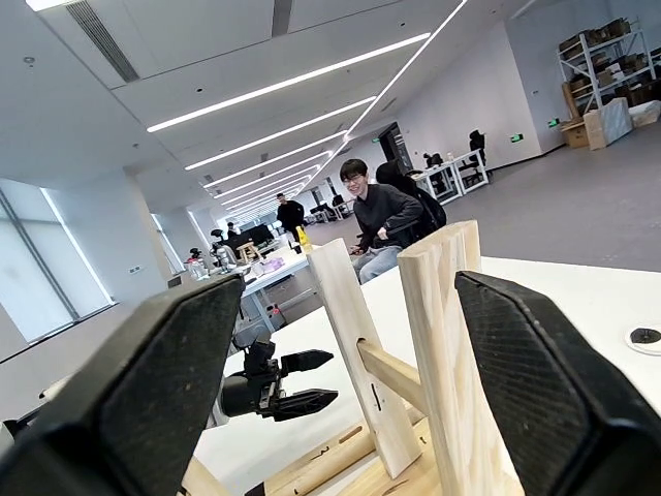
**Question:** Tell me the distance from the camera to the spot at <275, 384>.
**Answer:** 38.8cm

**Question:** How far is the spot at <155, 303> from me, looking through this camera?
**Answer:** 6.3cm

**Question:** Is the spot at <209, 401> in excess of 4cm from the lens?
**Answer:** Yes

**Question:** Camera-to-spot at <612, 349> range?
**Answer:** 35.0cm

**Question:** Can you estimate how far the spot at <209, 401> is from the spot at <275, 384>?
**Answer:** 33.6cm

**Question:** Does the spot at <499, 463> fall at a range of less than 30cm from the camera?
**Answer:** Yes

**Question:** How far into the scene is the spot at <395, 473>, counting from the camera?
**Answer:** 28.6cm

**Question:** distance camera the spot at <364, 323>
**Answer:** 28.0cm

